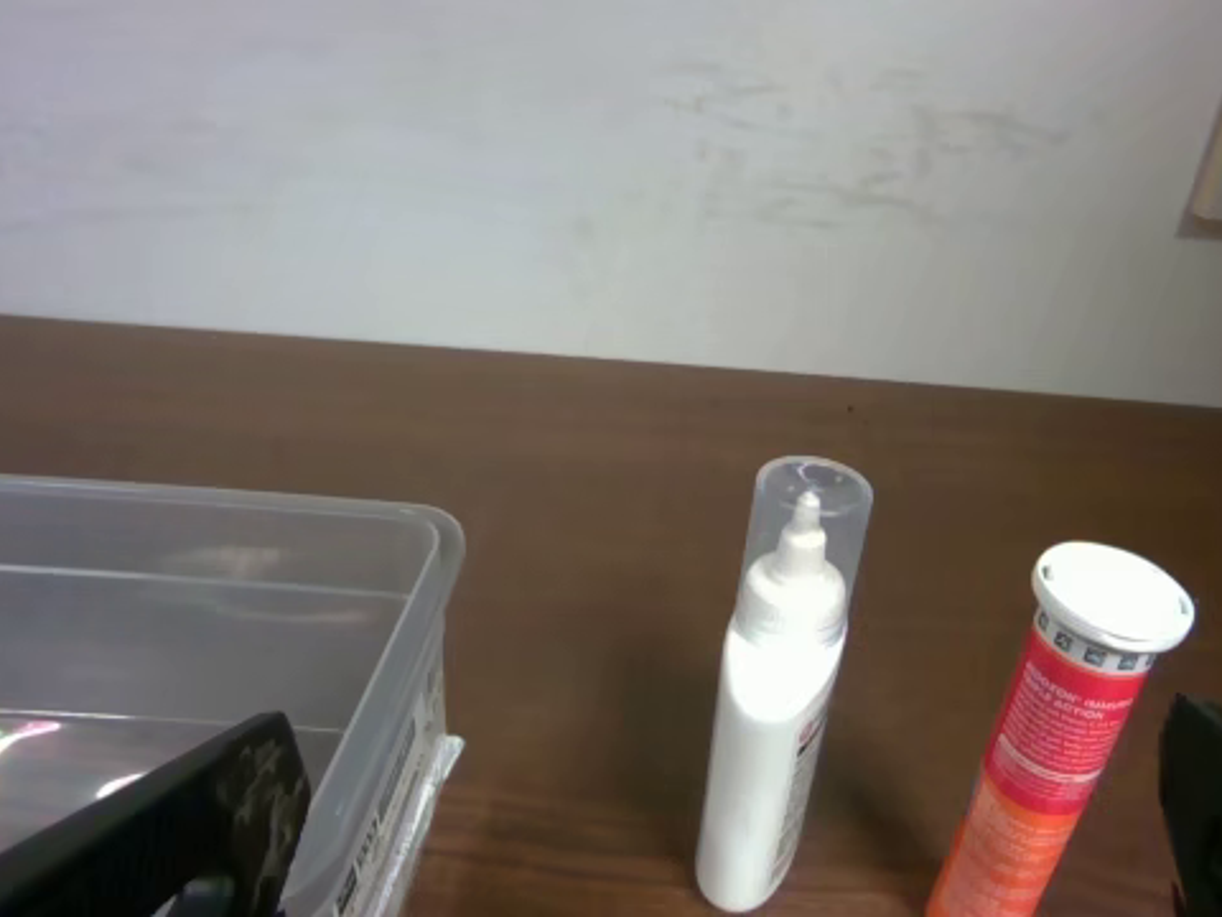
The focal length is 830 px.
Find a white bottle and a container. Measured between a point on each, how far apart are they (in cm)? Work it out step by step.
White bottle: pixel (787, 632), depth ~ 21.4 cm
Container: pixel (126, 612), depth ~ 27.6 cm
Offset in the image plane ~ 21.7 cm
Depth offset = 27.6 - 21.4 = 6.2 cm
Distance = sqrt(offset in the image plane**2 + depth offset**2) = sqrt(21.7**2 + 6.2**2) = 22.6 cm
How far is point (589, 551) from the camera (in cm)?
41.5
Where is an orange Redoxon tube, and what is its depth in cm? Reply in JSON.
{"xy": [1116, 615], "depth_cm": 17.9}
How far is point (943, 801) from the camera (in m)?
0.30
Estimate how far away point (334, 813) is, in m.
0.16
